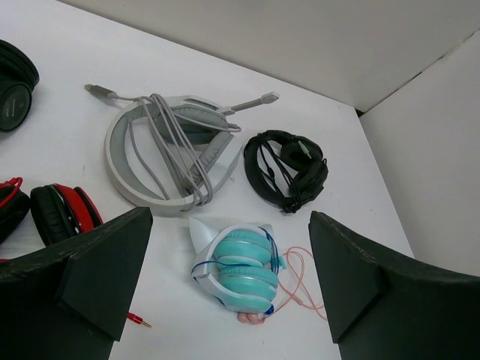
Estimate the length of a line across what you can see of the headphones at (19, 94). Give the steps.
Actual size ≈ 8.9 cm
Opposite edges: (19, 50), (19, 124)
Apparent size = 124 − 50 = 74 px
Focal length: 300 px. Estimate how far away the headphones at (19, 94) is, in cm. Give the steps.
Depth = focal length × actual size / apparent size = 300 × 8.9 / 74 = 36.1 cm
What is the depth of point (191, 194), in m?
0.438
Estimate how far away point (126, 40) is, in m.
0.545
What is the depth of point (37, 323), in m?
0.069
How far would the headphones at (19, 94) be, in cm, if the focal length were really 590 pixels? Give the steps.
Depth = focal length × actual size / apparent size = 590 × 8.9 / 74 = 71.0 cm
